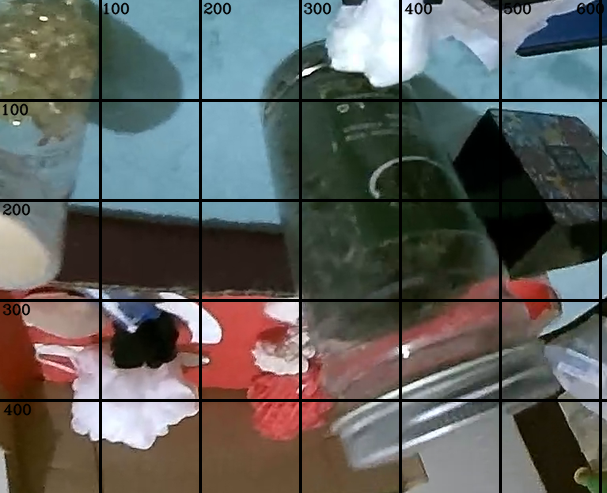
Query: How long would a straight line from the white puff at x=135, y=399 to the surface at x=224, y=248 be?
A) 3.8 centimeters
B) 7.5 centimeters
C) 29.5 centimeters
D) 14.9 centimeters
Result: D
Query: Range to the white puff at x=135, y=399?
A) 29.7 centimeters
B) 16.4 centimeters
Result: A
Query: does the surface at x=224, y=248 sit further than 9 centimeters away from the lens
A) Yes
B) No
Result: A
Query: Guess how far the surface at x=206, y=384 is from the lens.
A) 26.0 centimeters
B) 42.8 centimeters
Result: B
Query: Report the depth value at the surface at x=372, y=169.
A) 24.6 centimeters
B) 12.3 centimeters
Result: B
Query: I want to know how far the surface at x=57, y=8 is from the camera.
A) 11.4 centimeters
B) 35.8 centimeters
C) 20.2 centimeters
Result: A
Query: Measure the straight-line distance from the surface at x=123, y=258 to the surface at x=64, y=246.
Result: 2.6 centimeters
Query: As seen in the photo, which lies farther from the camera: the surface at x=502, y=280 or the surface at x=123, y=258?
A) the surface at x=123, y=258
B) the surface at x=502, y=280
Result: A
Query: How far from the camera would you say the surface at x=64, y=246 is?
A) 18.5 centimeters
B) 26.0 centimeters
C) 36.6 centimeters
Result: A
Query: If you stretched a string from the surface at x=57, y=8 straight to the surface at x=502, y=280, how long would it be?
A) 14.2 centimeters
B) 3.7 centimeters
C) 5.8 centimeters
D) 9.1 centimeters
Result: A
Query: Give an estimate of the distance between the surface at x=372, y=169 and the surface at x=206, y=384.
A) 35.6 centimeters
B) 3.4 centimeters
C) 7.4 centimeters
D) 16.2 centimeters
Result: A
